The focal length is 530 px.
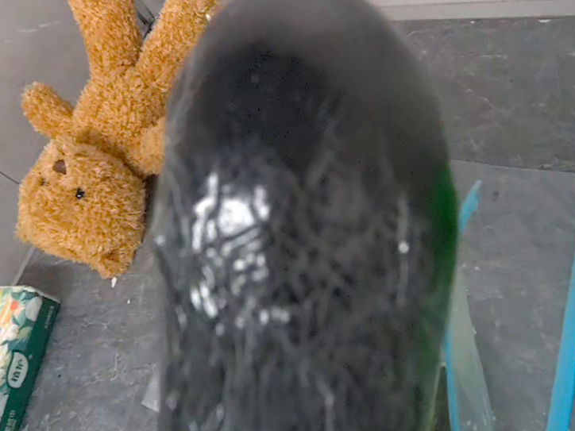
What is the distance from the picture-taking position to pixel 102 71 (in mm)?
589

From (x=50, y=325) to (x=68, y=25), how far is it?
0.376 meters

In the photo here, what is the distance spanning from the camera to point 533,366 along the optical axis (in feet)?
1.222

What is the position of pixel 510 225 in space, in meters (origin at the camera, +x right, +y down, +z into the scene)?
(0.171, 0.005, 0.414)

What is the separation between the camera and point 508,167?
1.412ft

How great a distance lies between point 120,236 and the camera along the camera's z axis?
1.815 feet

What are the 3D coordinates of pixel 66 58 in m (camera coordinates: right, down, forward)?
(-0.305, -0.204, 0.716)

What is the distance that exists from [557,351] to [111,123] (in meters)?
0.451

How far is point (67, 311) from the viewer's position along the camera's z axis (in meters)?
0.584

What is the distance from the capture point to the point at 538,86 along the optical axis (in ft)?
1.467

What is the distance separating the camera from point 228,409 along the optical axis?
6.6cm

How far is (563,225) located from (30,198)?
0.488 meters

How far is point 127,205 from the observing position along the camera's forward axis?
552 mm

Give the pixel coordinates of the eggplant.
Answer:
(288, 240)

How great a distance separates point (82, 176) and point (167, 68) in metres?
0.138
